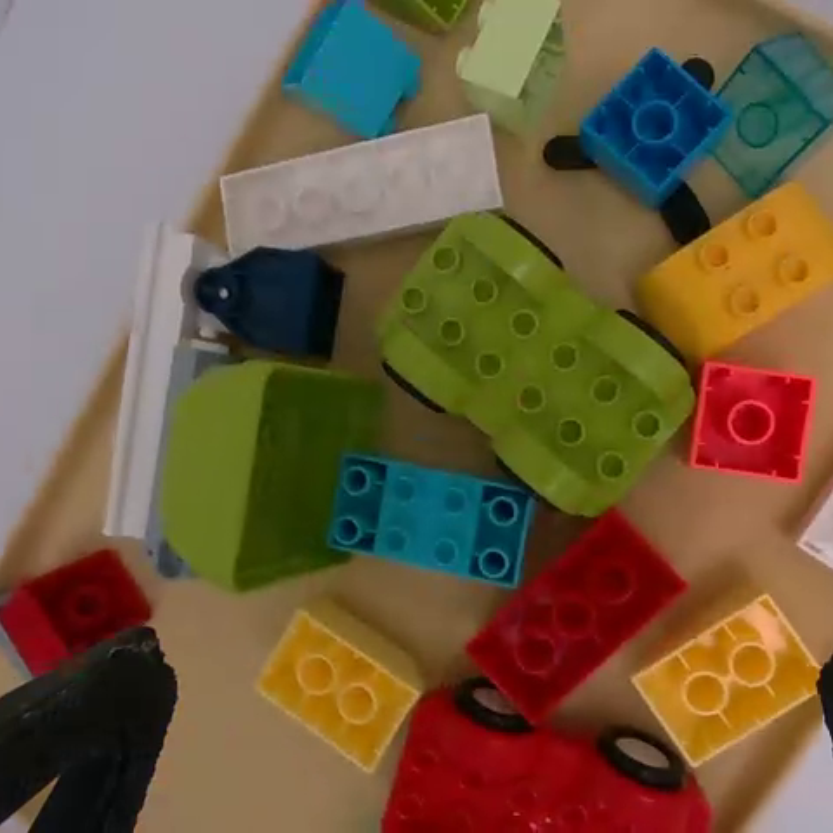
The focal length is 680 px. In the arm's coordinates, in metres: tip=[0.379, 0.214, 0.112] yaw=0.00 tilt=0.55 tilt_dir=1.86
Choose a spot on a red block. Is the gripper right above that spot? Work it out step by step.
Red block: at (608, 585)
Spot straight below the gripper: (557, 562)
Offset right in the picture: about 0.015 m
Offset up in the picture: about -0.007 m
Picture right, in the arm's axes = (cos(yaw), sin(yaw)) = (cos(0.00), sin(0.00)) = (1.000, 0.000)
Picture up, in the arm's axes = (-sin(yaw), cos(yaw)) = (0.000, 1.000)
Move = offset right * picture right + offset up * picture up = 0.015 * (1.000, 0.000) + (-0.007) * (0.000, 1.000) = (0.015, -0.007) m
New position = tip + move = (0.379, 0.214) + (0.015, -0.007) = (0.394, 0.207) m
Length of the move = sqrt(0.015^2 + (-0.007)^2) = 0.017 m
Lined up (within 0.02 m)? 0.017 < 0.02, so yes
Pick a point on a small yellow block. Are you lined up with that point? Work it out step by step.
Small yellow block: at (747, 669)
Spot straight below the gripper: (557, 562)
Offset right in the picture: about 0.055 m
Offset up in the picture: about -0.031 m
Picture right, in the arm's axes = (cos(yaw), sin(yaw)) = (cos(0.00), sin(0.00)) = (1.000, 0.000)
Picture up, in the arm's axes = (-sin(yaw), cos(yaw)) = (0.000, 1.000)
Move = offset right * picture right + offset up * picture up = 0.055 * (1.000, 0.000) + (-0.031) * (0.000, 1.000) = (0.055, -0.031) m
New position = tip + move = (0.379, 0.214) + (0.055, -0.031) = (0.434, 0.183) m
Length of the move = sqrt(0.055^2 + (-0.031)^2) = 0.063 m
Lined up (within 0.02 m)? 0.063 >= 0.02, so no
